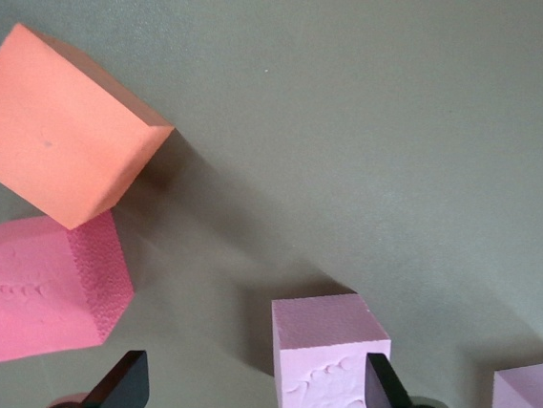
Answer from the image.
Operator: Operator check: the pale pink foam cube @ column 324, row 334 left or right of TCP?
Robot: right
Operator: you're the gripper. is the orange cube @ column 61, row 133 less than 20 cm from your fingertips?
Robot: yes
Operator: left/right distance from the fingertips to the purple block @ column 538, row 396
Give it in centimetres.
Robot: right: 19
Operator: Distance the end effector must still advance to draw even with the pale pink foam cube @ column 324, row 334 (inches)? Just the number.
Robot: 2
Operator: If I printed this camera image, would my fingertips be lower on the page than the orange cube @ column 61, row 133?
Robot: yes
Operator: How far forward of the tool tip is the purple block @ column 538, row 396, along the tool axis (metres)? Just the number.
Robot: 0.09
